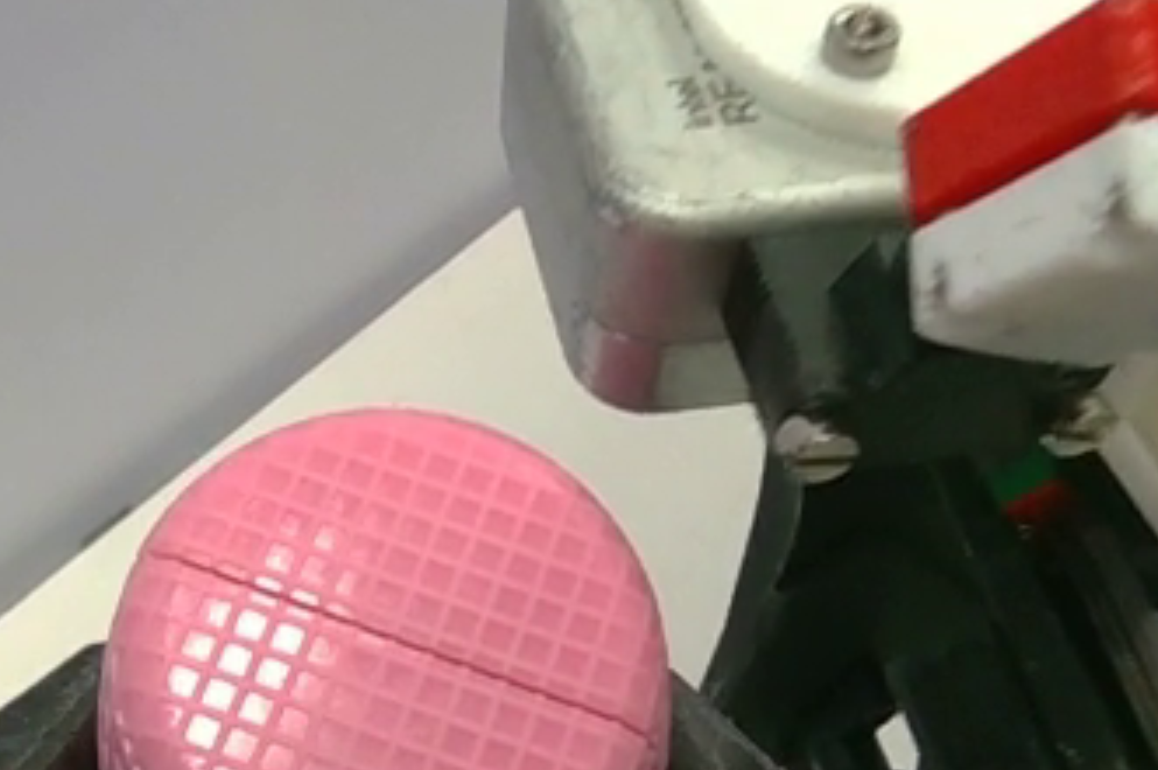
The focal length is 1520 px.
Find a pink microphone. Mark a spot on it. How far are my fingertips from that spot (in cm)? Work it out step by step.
Where the fingertips would meet: at (387, 692), depth ≈ 14.9 cm
Pink microphone: at (379, 691), depth ≈ 9.6 cm
Forward = object depth - fingertip depth = 9.6 - 14.9 = -5.3 cm
Right of the fingertips ≈ 0.1 cm
Down from the fingertips ≈ -0.6 cm
Distance = √(forward² + right² + down²) = √((-5.3)² + 0.1² + (-0.6)²) = 5.3 cm
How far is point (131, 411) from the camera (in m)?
0.58
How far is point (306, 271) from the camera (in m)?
0.62
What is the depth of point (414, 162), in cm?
64.1
